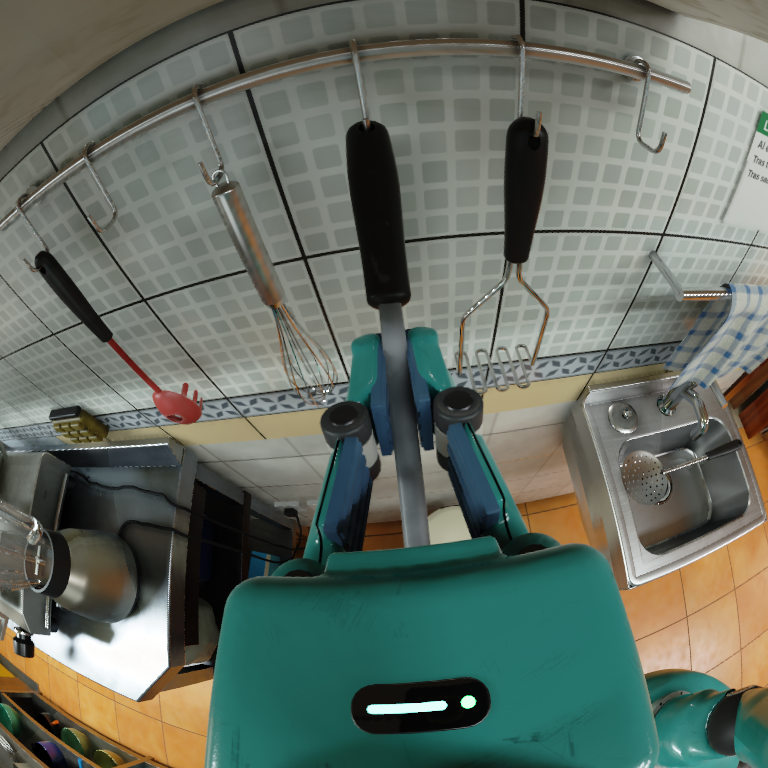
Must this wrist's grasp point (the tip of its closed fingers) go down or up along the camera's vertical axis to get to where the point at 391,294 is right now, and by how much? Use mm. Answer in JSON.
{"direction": "up", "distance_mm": 31}

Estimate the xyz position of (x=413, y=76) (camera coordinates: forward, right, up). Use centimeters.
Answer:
(18.4, 2.1, 21.7)

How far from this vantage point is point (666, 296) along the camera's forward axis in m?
0.376

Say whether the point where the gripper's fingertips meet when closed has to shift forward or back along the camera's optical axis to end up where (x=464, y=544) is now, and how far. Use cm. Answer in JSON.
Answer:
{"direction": "back", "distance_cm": 7.7}

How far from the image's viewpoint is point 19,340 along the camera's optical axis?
1.119ft

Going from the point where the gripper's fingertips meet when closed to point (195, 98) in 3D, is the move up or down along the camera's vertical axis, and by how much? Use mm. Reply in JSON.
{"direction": "up", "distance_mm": 171}

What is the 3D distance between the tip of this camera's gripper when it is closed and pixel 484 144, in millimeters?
224

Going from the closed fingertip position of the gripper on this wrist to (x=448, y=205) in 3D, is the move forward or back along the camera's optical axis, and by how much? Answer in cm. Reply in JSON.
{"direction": "forward", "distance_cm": 14.5}

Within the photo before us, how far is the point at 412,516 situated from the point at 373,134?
0.182 metres

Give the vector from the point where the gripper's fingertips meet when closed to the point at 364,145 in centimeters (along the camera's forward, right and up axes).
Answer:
(1.7, -1.6, 11.9)

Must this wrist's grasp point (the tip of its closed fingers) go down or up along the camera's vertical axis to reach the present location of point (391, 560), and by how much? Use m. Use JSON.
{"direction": "down", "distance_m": 0.035}

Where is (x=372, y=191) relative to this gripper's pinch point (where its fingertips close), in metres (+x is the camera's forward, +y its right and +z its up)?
(0.008, -0.011, 0.084)

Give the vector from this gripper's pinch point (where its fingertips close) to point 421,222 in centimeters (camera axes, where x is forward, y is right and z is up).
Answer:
(16.0, 2.8, 14.2)

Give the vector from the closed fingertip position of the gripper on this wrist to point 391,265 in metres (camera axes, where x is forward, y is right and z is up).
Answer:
(-0.001, -0.003, 0.044)

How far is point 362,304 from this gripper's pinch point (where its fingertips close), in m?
0.259

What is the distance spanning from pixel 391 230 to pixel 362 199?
0.023 metres

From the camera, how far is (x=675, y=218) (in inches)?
10.68

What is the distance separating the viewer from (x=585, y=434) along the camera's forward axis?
0.581 metres

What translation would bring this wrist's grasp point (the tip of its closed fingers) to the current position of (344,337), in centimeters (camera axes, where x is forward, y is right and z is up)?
(28.7, -5.3, 5.3)
